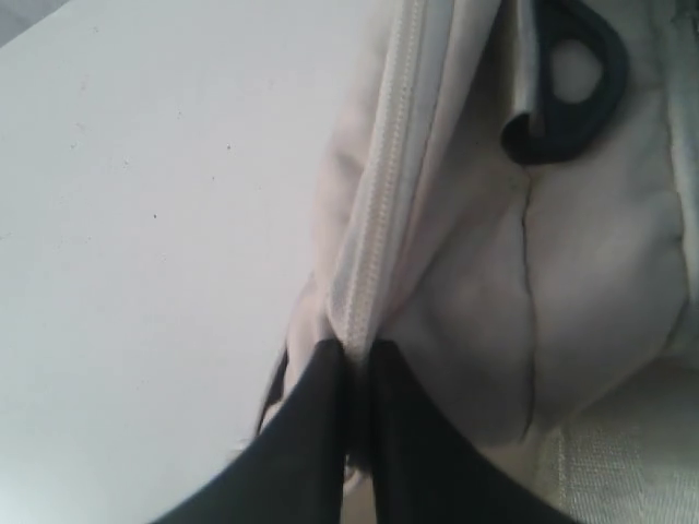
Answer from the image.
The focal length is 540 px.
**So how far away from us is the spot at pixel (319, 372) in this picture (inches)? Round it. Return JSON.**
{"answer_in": 4}

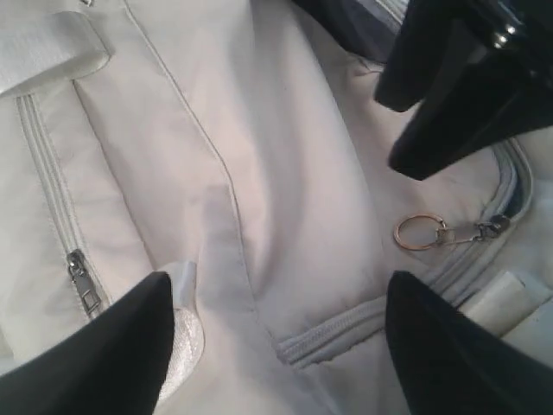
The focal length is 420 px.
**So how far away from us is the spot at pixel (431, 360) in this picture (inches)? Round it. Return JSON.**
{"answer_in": 4}

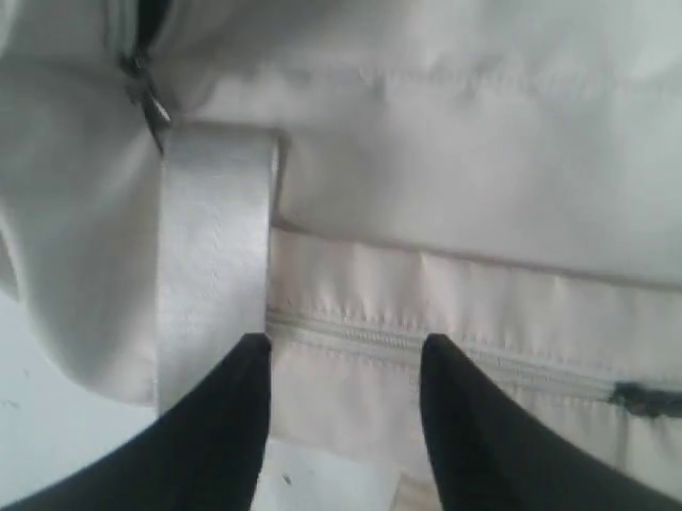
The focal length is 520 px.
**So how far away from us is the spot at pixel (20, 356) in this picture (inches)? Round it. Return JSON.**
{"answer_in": 10}

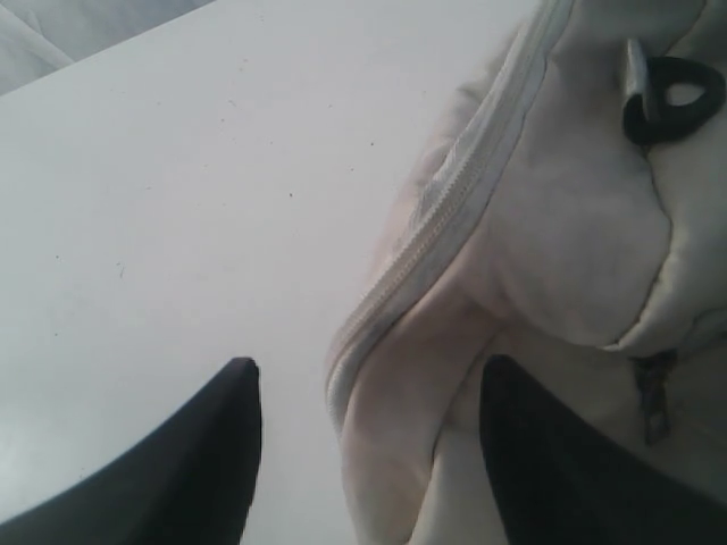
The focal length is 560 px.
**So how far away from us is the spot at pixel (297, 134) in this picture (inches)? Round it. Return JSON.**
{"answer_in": 17}

